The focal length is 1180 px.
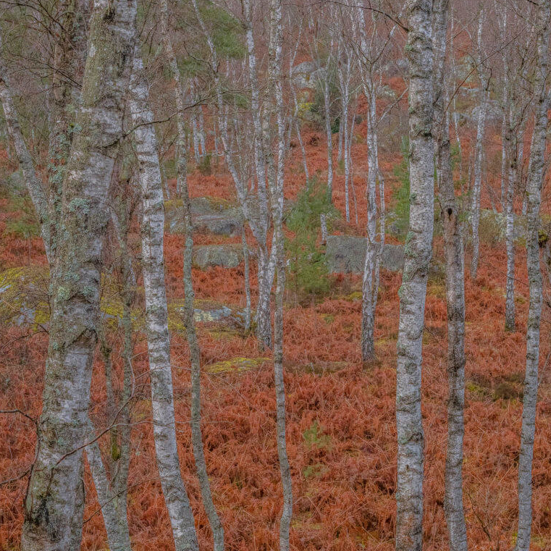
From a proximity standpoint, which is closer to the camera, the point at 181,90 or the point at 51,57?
the point at 51,57

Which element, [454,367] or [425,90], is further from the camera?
[454,367]

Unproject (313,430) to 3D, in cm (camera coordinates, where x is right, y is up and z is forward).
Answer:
(60, -244, 1848)

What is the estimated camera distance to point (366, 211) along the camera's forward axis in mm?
54535

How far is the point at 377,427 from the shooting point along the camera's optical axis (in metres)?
19.0

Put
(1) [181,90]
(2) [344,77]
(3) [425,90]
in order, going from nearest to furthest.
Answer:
1. (3) [425,90]
2. (1) [181,90]
3. (2) [344,77]

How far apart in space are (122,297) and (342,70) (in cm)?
3515

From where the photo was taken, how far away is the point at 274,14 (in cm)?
1307

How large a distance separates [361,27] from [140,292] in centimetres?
629

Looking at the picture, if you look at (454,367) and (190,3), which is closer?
(454,367)

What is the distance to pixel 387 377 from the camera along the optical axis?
22.6 meters

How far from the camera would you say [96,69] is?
4.76m

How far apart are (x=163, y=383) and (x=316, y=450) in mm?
9481

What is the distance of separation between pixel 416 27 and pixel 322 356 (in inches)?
747

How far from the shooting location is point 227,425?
63.3ft

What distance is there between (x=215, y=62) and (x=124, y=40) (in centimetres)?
1471

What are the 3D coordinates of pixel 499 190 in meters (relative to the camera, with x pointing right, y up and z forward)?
(9.98, 3.80, 52.44)

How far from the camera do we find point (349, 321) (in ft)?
99.1

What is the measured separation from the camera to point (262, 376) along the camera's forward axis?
74.2 feet

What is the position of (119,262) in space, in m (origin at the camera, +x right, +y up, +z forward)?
(-1.38, 0.11, 10.42)

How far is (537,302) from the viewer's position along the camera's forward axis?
31.8 ft

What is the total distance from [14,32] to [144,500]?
6507 millimetres

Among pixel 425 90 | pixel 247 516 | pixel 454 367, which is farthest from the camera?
pixel 247 516
